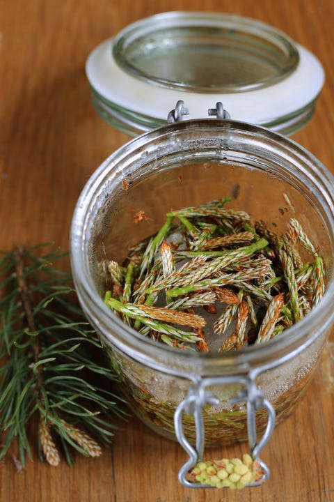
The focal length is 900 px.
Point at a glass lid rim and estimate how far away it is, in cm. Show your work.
Position in the image: (200, 102)
Opposite edges: (90, 84), (317, 96)
Size in the image = sqrt((317 - 90)^2 + (96 - 84)^2) = 227 px
Actual size: about 11.8 cm
Distance from the camera = focal length * actual size / size in the image = 900 * 11.8 / 227 = 46.8 cm
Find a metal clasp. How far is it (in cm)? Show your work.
Position in the image: (209, 398)
Opposite edges: (178, 476), (263, 394)
Size in the image = sqrt((263 - 178)^2 + (476 - 394)^2) = 118 px
Actual size: about 4.4 cm
Distance from the camera = focal length * actual size / size in the image = 900 * 4.4 / 118 = 33.6 cm
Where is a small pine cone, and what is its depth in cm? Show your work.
Position in the image: (48, 445)
Opposite edges: (41, 417), (55, 466)
Size in the image = sqrt((55 - 41)^2 + (466 - 417)^2) = 51 px
Actual size: about 2.2 cm
Distance from the camera = focal length * actual size / size in the image = 900 * 2.2 / 51 = 38.8 cm
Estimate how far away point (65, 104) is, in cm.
54.0
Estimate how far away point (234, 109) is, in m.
0.457
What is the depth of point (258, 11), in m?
0.588
